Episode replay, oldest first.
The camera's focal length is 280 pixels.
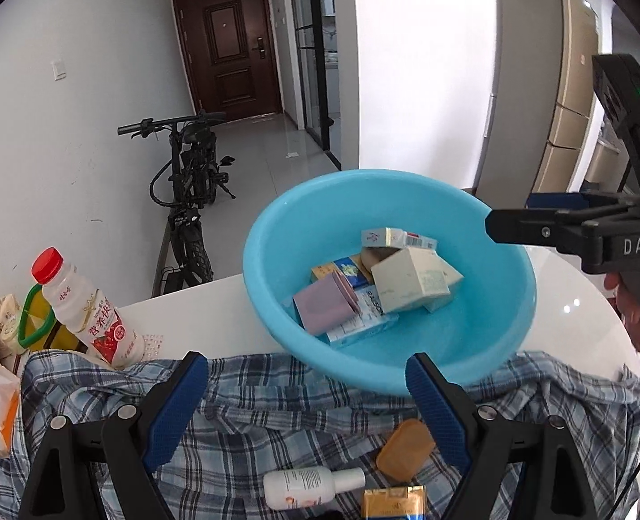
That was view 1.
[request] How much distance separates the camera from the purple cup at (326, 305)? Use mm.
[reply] 291 millimeters
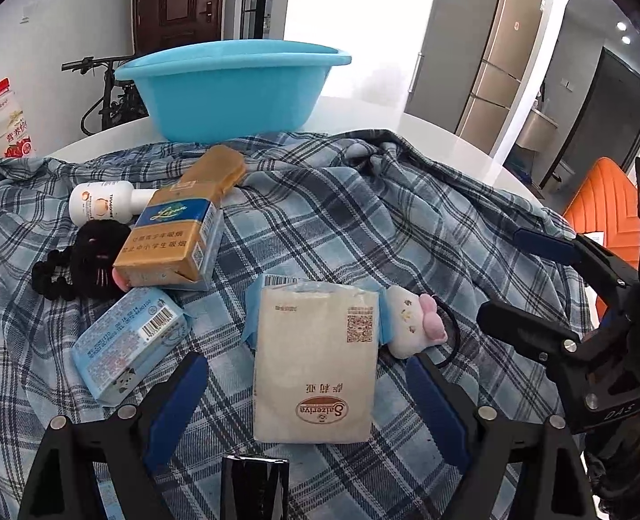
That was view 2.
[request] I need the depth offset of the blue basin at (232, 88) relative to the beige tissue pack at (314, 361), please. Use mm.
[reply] 100 millimeters
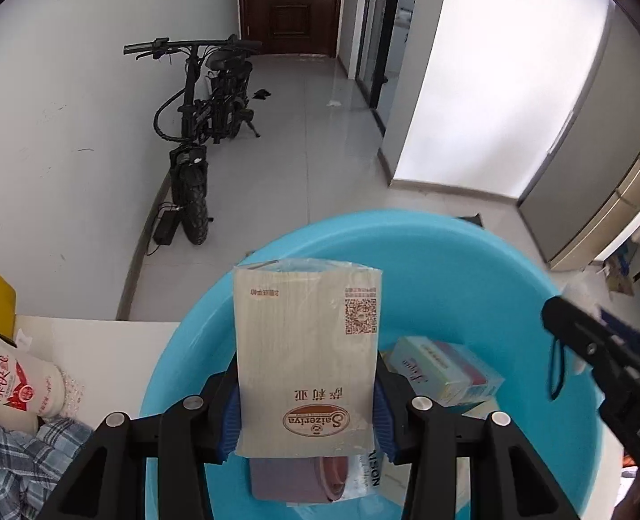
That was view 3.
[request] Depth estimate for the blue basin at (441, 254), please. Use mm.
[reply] 175 millimeters
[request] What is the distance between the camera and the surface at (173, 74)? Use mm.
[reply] 1204 millimeters
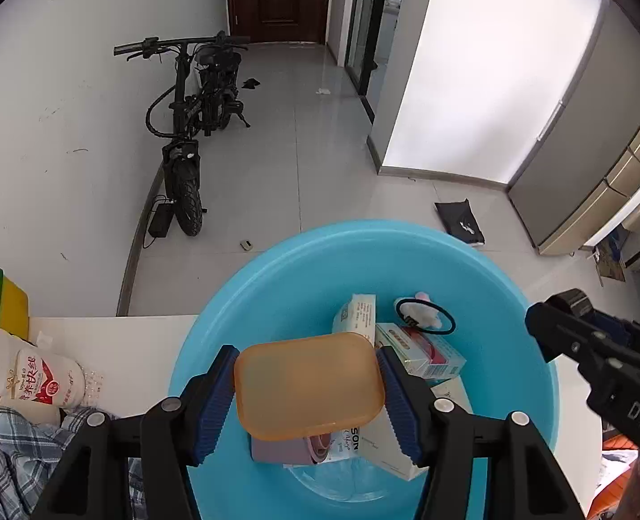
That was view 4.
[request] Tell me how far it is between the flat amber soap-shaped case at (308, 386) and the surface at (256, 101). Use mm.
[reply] 2220 millimeters
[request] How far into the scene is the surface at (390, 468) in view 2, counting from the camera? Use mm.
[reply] 115 millimeters
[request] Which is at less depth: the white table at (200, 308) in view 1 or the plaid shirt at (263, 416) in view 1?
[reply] the plaid shirt
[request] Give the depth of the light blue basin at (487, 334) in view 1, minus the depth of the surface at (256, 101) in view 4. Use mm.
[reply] -1619 millimeters
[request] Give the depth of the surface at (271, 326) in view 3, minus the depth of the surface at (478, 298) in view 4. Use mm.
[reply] -126 millimeters
